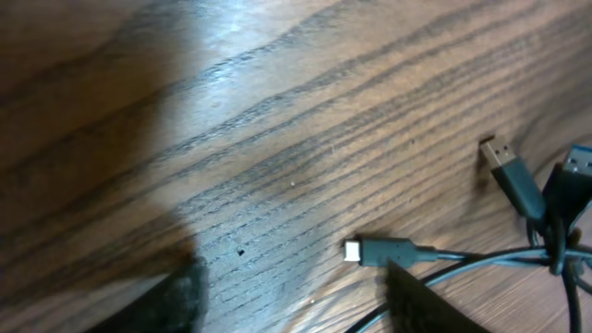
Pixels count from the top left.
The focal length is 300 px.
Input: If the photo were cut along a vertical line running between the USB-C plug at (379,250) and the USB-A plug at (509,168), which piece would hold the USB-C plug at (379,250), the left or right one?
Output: left
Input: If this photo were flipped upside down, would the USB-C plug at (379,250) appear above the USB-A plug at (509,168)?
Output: yes
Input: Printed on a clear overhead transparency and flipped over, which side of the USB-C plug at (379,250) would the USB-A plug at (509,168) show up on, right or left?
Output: left
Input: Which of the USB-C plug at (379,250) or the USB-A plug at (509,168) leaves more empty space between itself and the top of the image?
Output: the USB-C plug
